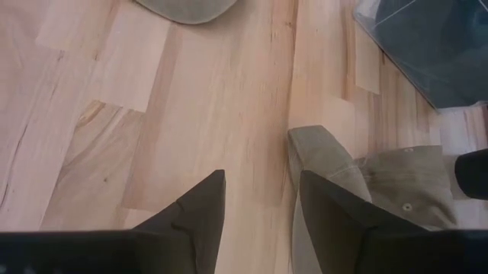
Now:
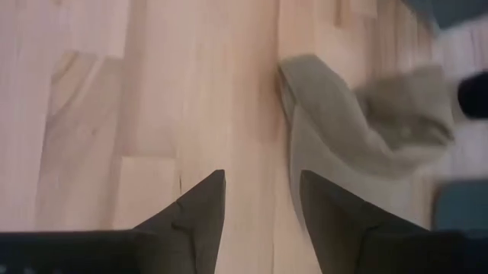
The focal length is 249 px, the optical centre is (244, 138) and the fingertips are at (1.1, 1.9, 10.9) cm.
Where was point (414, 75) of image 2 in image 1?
[414, 151]
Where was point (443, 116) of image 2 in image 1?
[442, 194]
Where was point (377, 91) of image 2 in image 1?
[379, 162]
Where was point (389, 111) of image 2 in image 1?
[390, 184]
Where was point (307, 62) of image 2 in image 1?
[313, 129]
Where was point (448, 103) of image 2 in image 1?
[447, 180]
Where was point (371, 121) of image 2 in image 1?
[373, 191]
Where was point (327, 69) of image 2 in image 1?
[332, 138]
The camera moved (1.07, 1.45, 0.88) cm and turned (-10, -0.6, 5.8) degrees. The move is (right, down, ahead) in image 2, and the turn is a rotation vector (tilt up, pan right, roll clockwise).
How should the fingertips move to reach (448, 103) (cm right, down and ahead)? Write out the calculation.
Same point in image 1: (447, 180)
Lens distortion: small, but the point shifts too little to triangulate reliably
Depth ≈ 22.7 cm
Right of the camera ≈ 19.0 cm
Down from the camera ≈ -3.3 cm
Offset = (right, down, depth) − fingertips = (19.0, -3.3, 22.7) − (1.1, 1.9, 10.9) = (17.9, -5.2, 11.8) cm
Between the fingers? no
